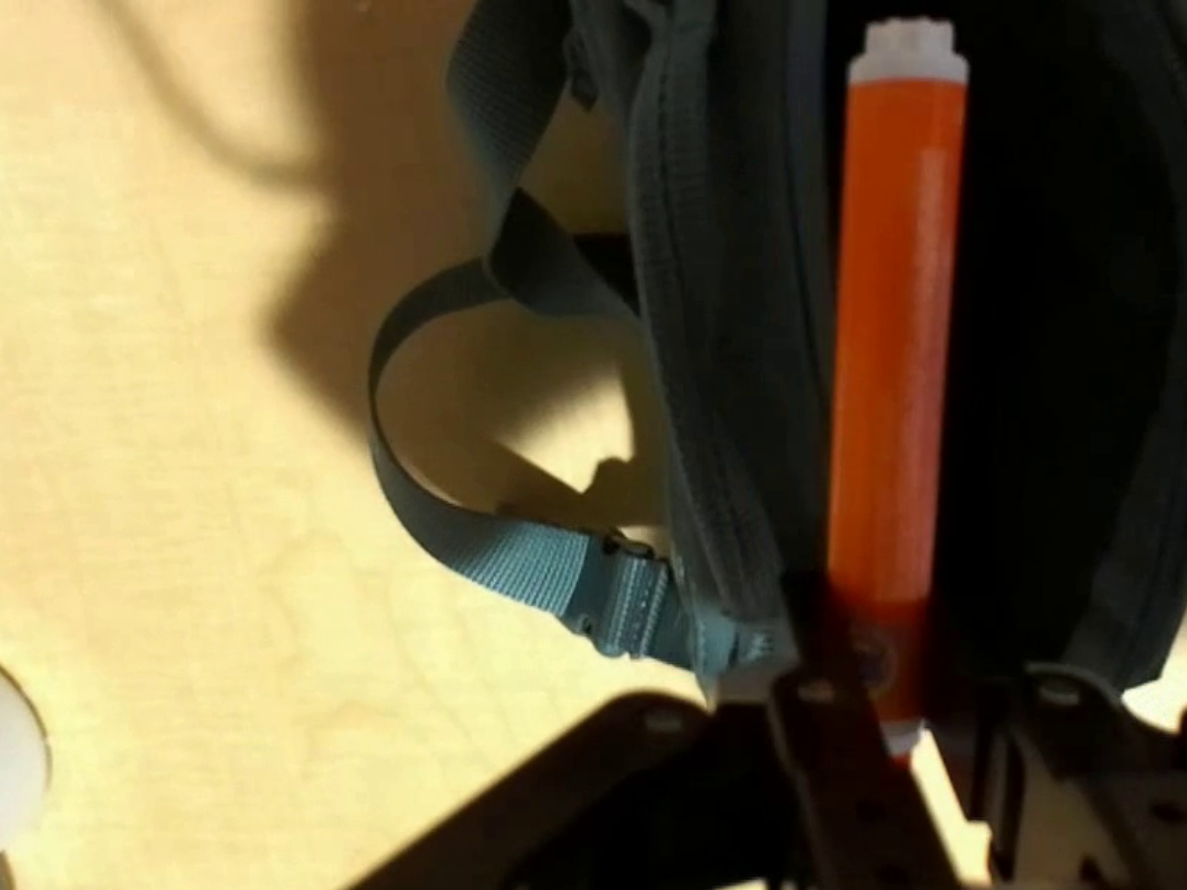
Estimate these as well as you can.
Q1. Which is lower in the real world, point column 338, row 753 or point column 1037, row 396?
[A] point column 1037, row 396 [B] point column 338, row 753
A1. [B]

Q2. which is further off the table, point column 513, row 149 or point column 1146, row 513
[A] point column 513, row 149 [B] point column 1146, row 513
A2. [B]

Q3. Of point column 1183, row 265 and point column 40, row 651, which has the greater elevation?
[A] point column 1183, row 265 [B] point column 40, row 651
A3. [A]

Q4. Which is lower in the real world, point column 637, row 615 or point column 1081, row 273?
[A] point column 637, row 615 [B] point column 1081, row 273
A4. [A]

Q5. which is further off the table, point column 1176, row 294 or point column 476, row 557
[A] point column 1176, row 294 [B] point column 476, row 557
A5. [A]

